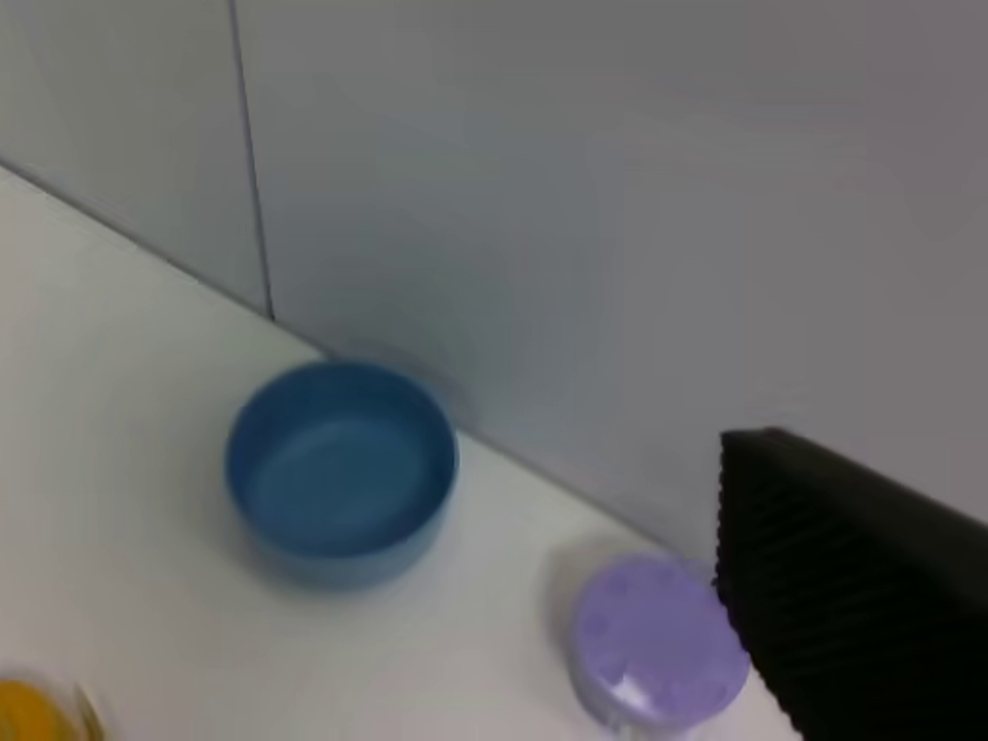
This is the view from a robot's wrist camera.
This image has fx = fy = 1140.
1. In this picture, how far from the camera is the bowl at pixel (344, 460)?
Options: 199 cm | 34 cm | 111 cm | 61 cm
61 cm
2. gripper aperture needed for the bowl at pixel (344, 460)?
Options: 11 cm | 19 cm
11 cm
